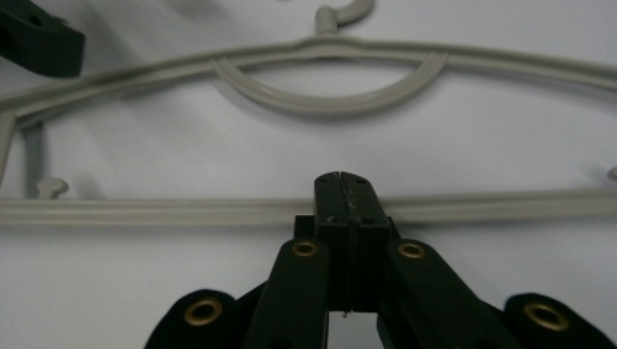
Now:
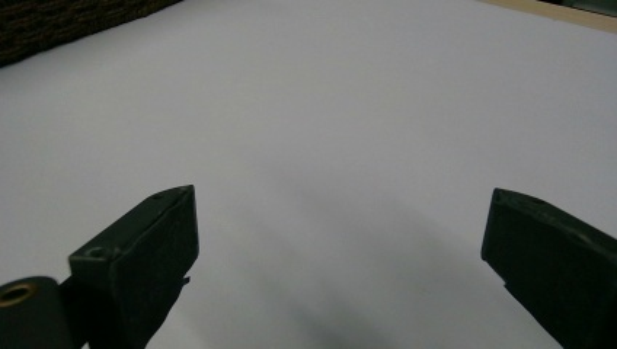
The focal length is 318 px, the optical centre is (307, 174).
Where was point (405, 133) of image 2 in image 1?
[413, 191]
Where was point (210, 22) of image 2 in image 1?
out of view
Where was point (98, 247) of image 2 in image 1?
on the gripper
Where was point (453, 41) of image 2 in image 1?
[516, 19]
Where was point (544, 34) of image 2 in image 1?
out of view
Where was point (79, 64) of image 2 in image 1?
out of view
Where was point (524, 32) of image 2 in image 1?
out of view
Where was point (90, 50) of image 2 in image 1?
out of view
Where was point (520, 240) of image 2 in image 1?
on the gripper
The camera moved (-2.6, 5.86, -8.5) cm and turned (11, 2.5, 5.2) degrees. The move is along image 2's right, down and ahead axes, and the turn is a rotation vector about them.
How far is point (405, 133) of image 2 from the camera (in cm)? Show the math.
Match in image 1: (413, 191)
Lens distortion: small
With the camera's turn undone = (413, 191) rotated by (-11, -2.5, -5.2) degrees = (404, 244)
Shift in y = 244 - 133 = 111 px
Pixels from centre = 244 - 174 = 70 px
Depth = (focal length * move down - pixels from centre * move ahead) / shift = (318 * 5.86 - 70 * (-8.5)) / 111 = (1863.48 - (-595)) / 111 = 2458.48 / 111 = 22.1 cm
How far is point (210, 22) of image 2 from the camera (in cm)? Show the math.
Match in image 1: out of view, so can't triangulate
Depth by eye ~ 33.9 cm
